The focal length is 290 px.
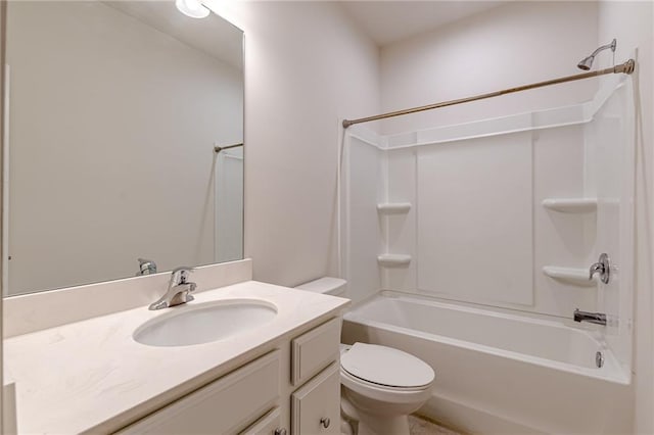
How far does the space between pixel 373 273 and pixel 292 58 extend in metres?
1.72

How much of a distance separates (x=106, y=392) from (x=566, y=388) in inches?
69.1

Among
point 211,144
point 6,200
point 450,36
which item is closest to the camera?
point 6,200

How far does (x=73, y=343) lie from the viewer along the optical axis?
2.21 feet

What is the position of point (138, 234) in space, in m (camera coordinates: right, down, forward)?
(-0.65, 0.06, 0.99)

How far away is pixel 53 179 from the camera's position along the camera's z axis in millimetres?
806

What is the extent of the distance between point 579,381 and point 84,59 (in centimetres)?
226

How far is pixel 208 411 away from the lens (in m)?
0.58

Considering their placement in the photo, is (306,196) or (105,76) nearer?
(105,76)

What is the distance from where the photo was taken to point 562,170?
1.92m

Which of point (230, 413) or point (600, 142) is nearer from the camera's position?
point (230, 413)

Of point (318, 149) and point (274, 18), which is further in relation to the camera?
point (318, 149)

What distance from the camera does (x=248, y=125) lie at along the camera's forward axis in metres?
1.36

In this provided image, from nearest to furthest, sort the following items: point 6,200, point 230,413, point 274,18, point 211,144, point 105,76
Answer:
1. point 230,413
2. point 6,200
3. point 105,76
4. point 211,144
5. point 274,18

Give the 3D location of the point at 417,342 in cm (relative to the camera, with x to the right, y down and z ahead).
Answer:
(52, 73, 167)

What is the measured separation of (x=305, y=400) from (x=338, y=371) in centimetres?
19

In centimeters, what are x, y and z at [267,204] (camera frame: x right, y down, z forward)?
(-30, -6, 146)

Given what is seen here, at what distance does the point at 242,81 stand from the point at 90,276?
99cm

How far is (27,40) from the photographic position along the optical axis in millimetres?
766

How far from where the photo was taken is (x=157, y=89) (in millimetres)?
1053

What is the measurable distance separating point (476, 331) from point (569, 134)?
147cm

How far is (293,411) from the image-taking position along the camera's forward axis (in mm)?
790

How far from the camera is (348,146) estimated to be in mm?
2131
